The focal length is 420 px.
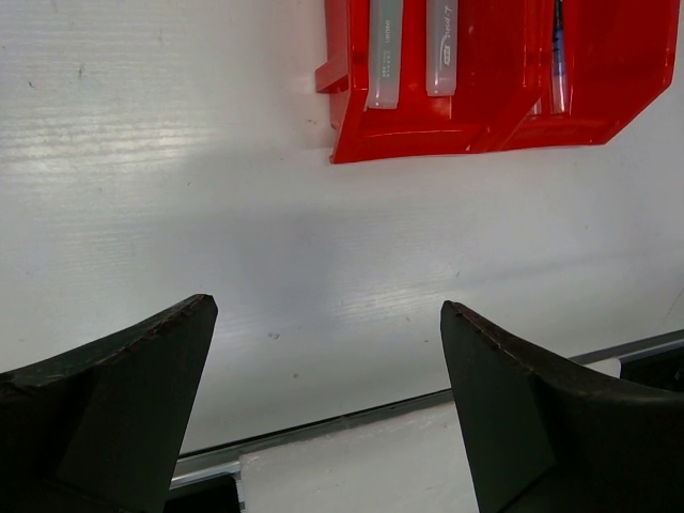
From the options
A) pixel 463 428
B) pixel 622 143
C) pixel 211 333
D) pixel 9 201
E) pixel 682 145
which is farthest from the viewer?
pixel 682 145

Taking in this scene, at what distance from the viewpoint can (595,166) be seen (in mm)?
389

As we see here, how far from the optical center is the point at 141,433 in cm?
9.9

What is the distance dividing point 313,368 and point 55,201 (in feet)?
0.70

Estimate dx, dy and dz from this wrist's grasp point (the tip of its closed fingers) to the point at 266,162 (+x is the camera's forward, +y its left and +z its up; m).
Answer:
(0.143, 0.046, 0.085)

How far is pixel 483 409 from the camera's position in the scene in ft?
0.34

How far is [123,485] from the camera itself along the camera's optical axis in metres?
0.09

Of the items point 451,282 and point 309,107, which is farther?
point 451,282

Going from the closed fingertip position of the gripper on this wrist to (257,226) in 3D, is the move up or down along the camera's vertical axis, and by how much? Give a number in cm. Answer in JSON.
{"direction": "up", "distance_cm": 4.1}

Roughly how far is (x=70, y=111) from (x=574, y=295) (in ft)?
1.46

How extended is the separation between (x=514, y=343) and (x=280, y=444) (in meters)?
0.29

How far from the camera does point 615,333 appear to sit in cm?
44.7

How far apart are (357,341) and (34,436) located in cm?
29.1

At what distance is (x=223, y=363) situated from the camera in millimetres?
314

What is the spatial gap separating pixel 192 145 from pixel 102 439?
0.23 metres

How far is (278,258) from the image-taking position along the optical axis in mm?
310

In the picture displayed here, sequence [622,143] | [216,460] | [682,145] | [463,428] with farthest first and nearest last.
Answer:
1. [682,145]
2. [622,143]
3. [216,460]
4. [463,428]

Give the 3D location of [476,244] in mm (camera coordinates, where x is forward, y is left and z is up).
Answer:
(363, -116, 14)

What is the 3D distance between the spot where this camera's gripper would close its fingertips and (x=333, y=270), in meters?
0.18

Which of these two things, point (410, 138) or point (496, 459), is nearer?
point (496, 459)

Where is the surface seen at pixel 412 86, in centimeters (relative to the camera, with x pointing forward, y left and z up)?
(30.9, -5.2, 12.9)

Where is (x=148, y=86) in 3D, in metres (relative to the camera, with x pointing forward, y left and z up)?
(0.260, 0.121, 0.109)

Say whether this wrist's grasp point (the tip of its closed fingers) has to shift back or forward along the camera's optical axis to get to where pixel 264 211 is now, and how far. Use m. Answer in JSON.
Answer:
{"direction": "forward", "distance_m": 0.150}

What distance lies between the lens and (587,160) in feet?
1.26

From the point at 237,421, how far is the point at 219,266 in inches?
4.96

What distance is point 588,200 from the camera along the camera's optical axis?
1.294 feet

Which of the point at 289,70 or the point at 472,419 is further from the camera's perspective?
the point at 289,70
